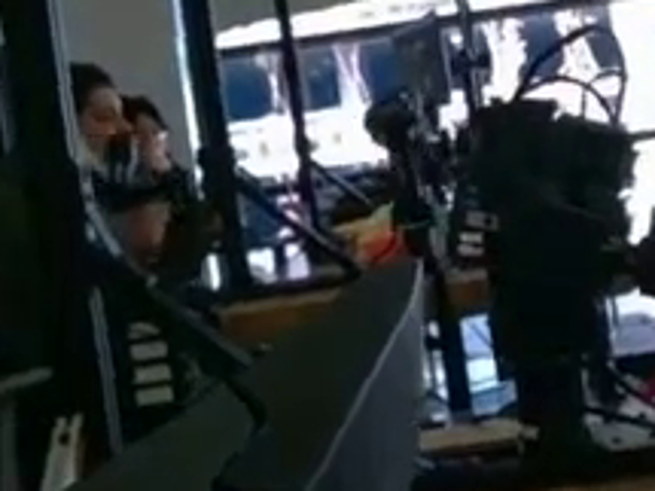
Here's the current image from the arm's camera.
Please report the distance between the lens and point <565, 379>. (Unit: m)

0.770 m

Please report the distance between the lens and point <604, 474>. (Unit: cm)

76.5 cm

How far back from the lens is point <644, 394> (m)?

0.792 m

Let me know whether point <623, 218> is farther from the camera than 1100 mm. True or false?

false

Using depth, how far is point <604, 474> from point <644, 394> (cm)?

7.5 cm

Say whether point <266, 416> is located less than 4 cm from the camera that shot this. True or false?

false

